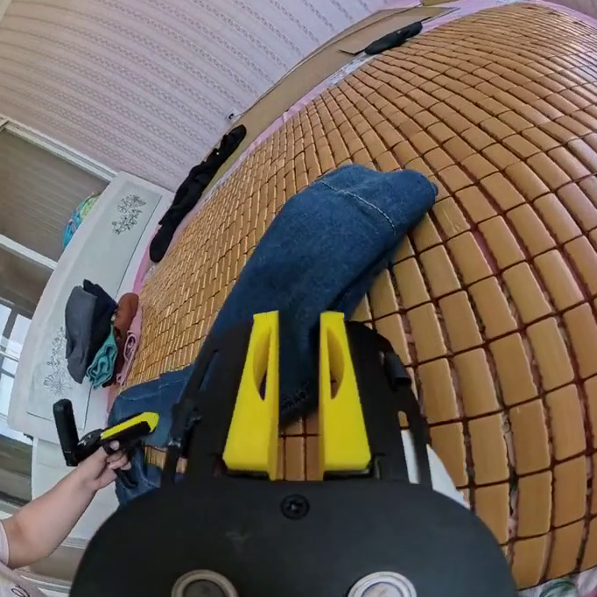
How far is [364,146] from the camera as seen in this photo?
0.804ft

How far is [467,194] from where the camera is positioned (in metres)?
0.14

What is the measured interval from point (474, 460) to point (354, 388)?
0.08 metres

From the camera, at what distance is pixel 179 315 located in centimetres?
45.1

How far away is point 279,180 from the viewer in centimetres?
35.7

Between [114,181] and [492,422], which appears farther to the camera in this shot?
[114,181]

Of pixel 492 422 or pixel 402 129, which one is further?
pixel 402 129

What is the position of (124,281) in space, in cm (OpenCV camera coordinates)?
(-93.3, -10.4, 113.3)

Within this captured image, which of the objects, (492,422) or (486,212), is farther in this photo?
(486,212)

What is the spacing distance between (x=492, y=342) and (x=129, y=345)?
2.710 ft

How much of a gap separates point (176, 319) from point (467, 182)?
0.50 meters

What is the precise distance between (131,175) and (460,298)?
77.36 inches

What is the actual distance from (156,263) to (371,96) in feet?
3.36

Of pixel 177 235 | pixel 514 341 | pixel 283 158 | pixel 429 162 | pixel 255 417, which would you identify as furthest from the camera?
pixel 177 235

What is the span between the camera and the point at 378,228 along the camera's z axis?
0.14 meters

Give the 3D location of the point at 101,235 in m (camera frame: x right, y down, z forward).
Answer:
(-1.109, -0.371, 1.106)

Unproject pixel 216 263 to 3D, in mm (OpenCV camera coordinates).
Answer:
(-140, -62, 406)

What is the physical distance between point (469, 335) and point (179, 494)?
5.41 inches

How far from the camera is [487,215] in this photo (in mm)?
123

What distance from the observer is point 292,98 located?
23.07 inches

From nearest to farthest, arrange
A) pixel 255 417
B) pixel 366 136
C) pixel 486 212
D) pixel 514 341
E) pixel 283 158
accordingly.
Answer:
pixel 255 417 → pixel 514 341 → pixel 486 212 → pixel 366 136 → pixel 283 158

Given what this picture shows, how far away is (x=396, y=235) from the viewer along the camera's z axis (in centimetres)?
14.6

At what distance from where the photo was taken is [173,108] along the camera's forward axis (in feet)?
3.56
